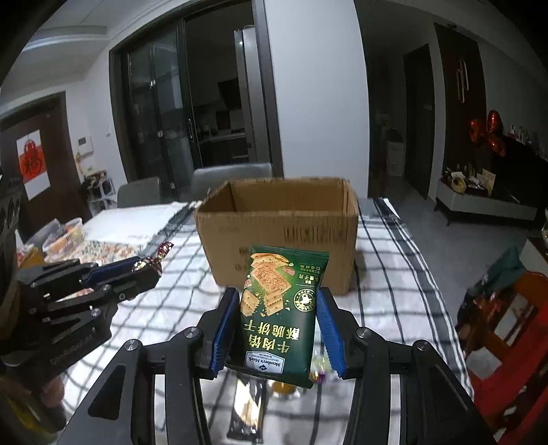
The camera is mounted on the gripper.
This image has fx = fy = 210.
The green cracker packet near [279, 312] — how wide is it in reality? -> Just about 0.042 metres.
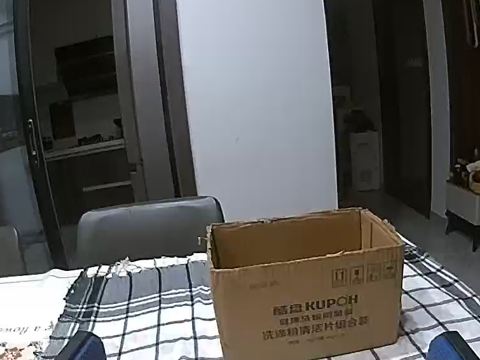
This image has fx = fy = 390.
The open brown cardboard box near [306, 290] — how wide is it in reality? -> Just about 0.230 metres.
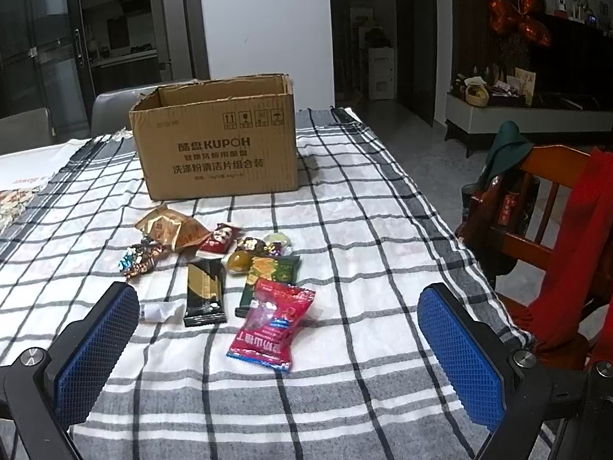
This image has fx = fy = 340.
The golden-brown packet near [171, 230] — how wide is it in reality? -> Just about 0.046 metres.
